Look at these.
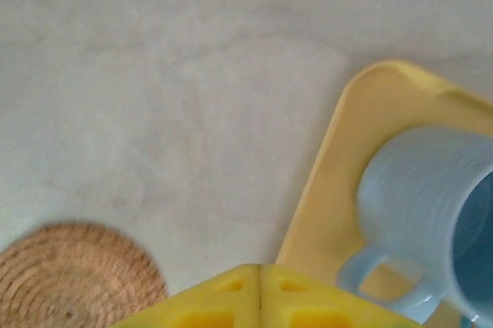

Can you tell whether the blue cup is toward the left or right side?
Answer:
right
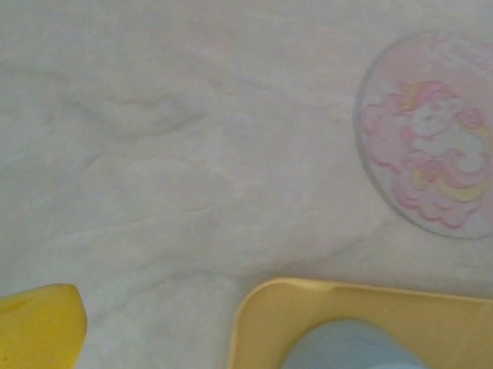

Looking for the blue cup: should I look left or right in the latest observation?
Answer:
right
